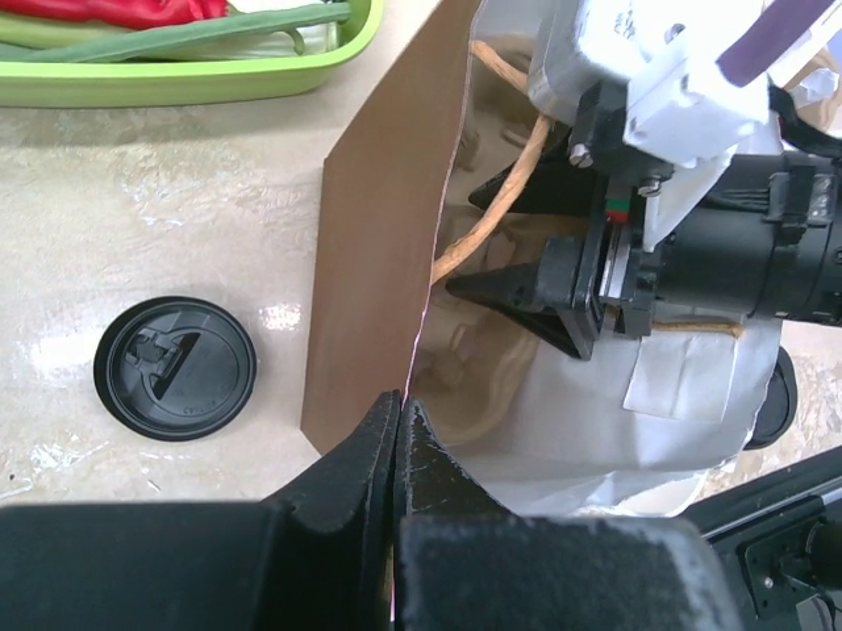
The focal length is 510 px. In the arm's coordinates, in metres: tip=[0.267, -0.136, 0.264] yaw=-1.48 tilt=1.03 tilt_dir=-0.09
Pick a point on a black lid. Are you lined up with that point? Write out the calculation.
Black lid: at (176, 360)
Going straight down, the gripper lands at: (314, 403)
Offset right in the image ≈ -0.093 m
Offset up in the image ≈ 0.027 m
Image right, in the arm's axes = (cos(yaw), sin(yaw)) = (cos(-1.48), sin(-1.48)) = (0.091, -0.996)
Image up, in the arm's axes = (-sin(yaw), cos(yaw)) = (0.996, 0.091)
Move = offset right × image right + offset up × image up = -0.093 × (0.091, -0.996) + 0.027 × (0.996, 0.091) = (0.018, 0.095) m
Goal = tip + move = (0.267, -0.136) + (0.018, 0.095) = (0.285, -0.041) m
Length of the move = √(0.018² + 0.095²) = 0.097 m
Lined up (within 0.02 m)? 0.097 ≥ 0.02, so no
